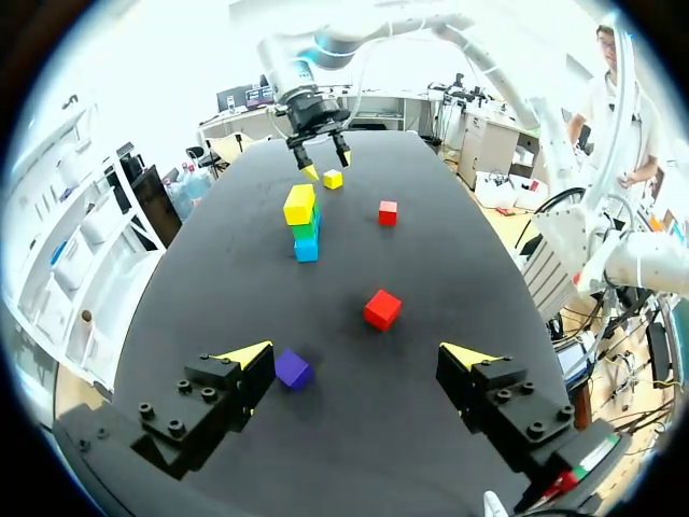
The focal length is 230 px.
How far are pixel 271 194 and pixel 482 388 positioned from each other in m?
0.522

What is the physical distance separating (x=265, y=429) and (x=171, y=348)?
0.186 m

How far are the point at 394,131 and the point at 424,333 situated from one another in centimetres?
81.5

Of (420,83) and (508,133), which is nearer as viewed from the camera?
(508,133)

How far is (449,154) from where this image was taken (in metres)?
2.425

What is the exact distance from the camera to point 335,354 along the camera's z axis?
0.792 feet

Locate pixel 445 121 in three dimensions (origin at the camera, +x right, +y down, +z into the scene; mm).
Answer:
(1086, -1715, 2187)

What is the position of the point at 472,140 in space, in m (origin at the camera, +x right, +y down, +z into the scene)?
(1.110, -1.165, 1.714)

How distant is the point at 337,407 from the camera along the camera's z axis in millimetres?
200

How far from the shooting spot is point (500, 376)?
6.0 cm

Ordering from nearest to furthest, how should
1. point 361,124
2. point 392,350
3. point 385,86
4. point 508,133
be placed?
1. point 392,350
2. point 508,133
3. point 385,86
4. point 361,124

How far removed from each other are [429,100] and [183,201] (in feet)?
9.363

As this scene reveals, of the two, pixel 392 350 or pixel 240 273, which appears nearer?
pixel 392 350

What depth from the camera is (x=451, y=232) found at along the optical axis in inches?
14.81

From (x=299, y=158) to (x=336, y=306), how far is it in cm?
30.9

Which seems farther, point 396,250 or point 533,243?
point 533,243

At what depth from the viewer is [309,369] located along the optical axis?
0.215 meters

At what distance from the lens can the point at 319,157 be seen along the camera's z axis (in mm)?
613

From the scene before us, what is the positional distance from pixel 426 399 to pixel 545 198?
2.508 m

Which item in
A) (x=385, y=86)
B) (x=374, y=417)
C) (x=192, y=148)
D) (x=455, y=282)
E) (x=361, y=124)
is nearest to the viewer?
(x=374, y=417)

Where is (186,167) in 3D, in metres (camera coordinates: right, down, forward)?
(-1.642, -0.937, 1.614)

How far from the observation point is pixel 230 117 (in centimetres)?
195.7

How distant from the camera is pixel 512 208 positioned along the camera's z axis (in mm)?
1773
